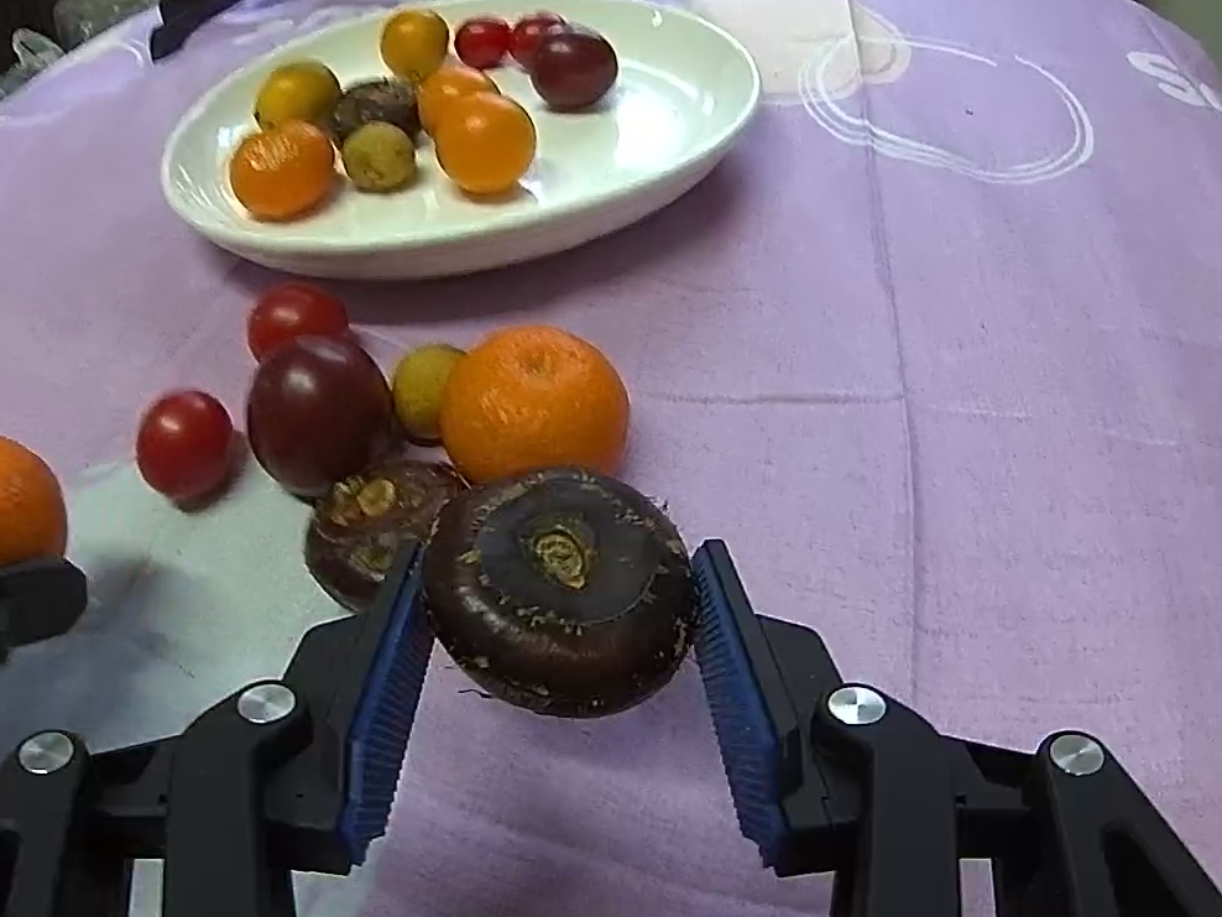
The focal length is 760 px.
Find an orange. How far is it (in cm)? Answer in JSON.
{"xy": [529, 399], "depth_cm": 17.3}
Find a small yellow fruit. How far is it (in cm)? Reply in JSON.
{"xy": [419, 381], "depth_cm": 20.0}
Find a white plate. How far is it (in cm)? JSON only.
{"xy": [680, 103], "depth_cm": 32.7}
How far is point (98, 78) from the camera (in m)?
0.482
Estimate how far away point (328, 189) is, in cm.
29.8
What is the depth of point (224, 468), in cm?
19.6
